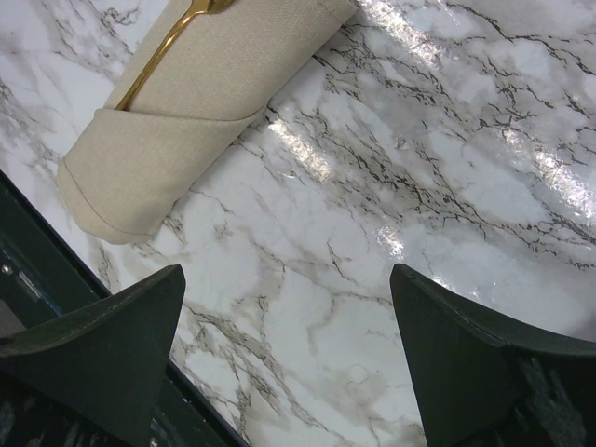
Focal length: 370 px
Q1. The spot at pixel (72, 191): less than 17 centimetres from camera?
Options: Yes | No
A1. No

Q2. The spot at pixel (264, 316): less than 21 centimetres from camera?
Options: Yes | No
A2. No

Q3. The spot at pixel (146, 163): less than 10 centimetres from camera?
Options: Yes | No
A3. No

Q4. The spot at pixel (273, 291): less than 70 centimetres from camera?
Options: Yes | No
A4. Yes

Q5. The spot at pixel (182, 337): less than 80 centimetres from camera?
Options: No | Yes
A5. Yes

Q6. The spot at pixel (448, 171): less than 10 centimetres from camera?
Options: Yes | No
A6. No

